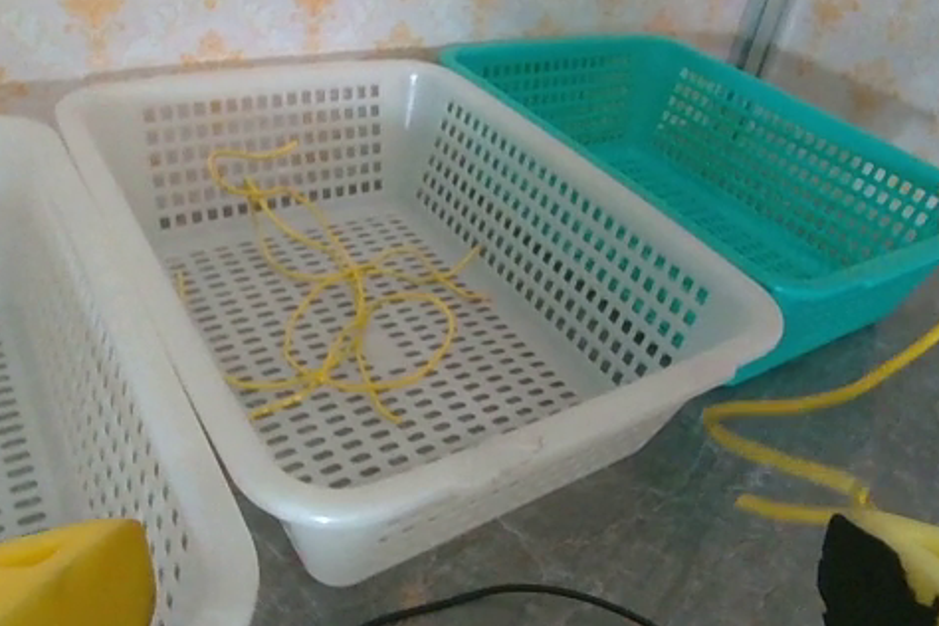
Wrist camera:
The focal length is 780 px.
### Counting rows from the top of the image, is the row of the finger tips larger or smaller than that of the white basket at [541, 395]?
larger

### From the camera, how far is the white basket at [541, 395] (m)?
approximately 0.44m

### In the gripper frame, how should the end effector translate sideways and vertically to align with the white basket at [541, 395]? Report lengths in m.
right 0.03m / down 0.19m

